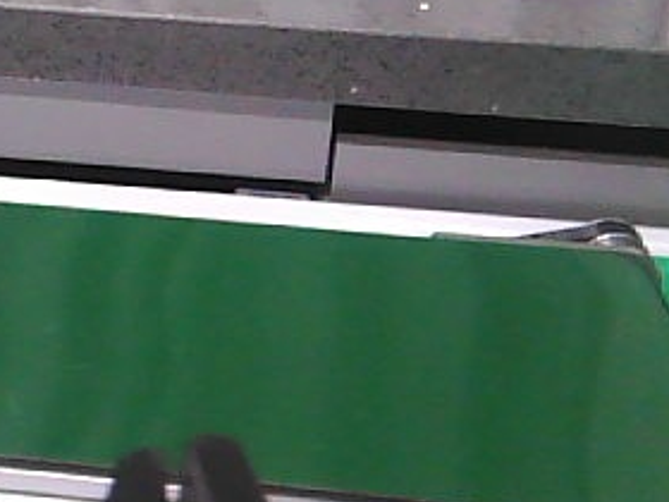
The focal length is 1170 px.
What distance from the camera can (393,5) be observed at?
62.2 centimetres

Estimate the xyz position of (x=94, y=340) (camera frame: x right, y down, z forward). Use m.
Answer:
(-0.073, 0.028, 0.354)

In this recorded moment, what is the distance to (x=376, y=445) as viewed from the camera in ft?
1.062

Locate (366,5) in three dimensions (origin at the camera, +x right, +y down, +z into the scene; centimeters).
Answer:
(1.7, -12.8, 61.8)

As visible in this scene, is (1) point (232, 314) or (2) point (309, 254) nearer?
(1) point (232, 314)

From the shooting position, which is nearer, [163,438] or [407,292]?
[163,438]

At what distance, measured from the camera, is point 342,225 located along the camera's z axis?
60.0 centimetres

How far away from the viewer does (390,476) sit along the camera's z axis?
312 millimetres

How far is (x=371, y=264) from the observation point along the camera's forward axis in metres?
0.415

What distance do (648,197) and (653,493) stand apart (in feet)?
1.103

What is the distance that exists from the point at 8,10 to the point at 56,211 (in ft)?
0.608

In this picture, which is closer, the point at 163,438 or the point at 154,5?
the point at 163,438

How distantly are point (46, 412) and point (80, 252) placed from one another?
0.093m

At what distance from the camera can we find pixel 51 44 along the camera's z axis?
0.574 m

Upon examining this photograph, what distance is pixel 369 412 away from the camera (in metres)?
0.337

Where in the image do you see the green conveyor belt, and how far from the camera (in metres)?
(13, 326), 0.355 metres

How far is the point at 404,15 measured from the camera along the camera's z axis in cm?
60.5

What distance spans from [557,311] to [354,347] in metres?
0.075
